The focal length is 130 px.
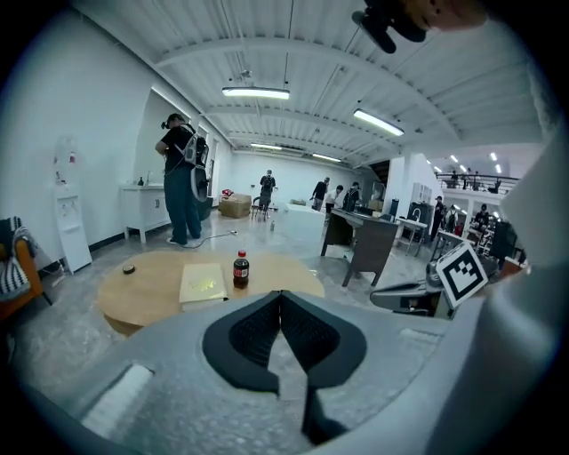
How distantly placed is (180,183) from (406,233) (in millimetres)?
5182

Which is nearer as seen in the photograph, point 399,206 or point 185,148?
point 185,148

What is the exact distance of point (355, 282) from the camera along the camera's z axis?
1.416 metres

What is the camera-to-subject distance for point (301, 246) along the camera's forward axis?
2.334 m

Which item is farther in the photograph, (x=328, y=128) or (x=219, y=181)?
(x=219, y=181)

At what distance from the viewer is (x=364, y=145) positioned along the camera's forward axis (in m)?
3.635

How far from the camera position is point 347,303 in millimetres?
1066

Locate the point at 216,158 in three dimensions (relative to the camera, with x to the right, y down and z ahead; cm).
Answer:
(-237.7, -249.5, 429.1)

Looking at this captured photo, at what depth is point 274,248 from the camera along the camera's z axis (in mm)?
2096

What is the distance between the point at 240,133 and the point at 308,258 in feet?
16.272

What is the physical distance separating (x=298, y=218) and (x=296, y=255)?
91.6 cm

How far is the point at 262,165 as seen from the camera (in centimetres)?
514.5

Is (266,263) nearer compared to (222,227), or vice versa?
(266,263)

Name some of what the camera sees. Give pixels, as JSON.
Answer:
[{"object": "table", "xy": [152, 299]}]

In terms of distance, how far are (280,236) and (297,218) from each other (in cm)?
50.3

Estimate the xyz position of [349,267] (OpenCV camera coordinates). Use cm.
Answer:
(69.0, 41.7, 125.1)

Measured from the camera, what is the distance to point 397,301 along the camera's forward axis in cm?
15.7

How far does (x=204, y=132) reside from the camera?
128.72 inches
